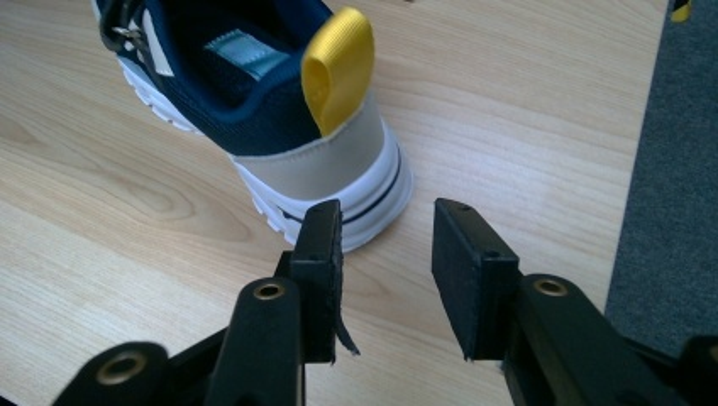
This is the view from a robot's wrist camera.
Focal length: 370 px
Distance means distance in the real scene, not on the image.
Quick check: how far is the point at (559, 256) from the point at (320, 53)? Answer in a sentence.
The distance of the point at (559, 256) from the point at (320, 53) is about 160 millimeters.
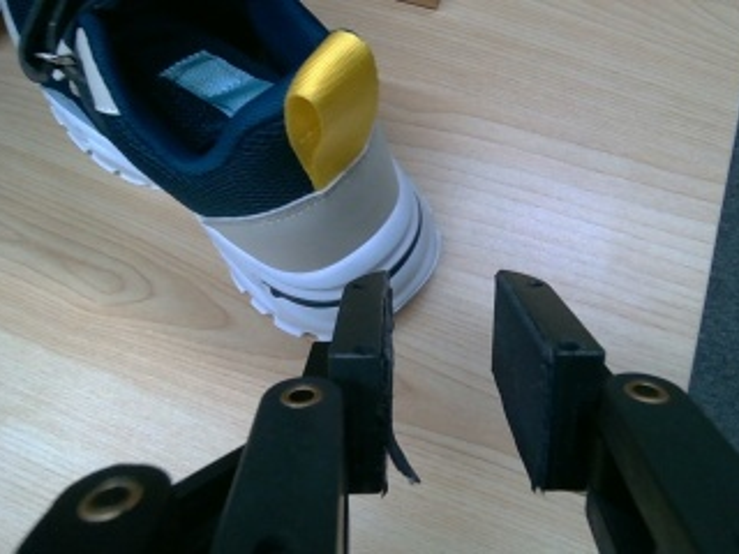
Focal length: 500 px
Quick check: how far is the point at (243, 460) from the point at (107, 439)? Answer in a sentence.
The distance of the point at (243, 460) from the point at (107, 439) is about 168 millimeters.
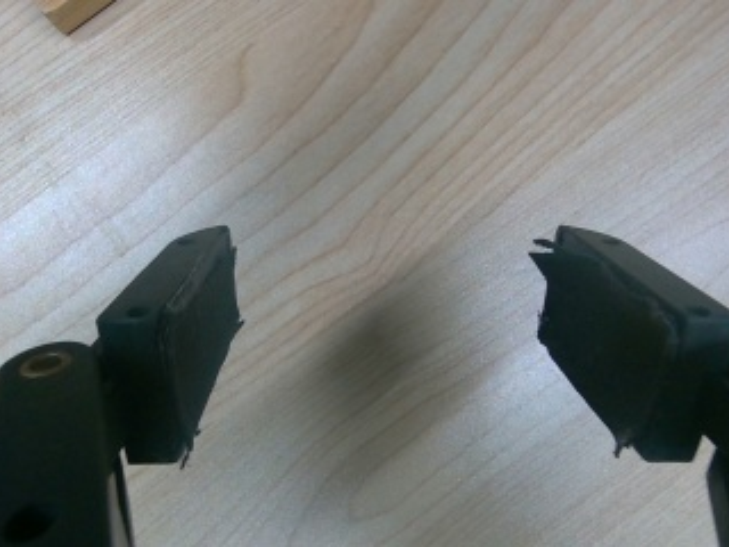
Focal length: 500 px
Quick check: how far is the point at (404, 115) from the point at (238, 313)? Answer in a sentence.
The distance of the point at (404, 115) from the point at (238, 313) is about 78 millimeters.
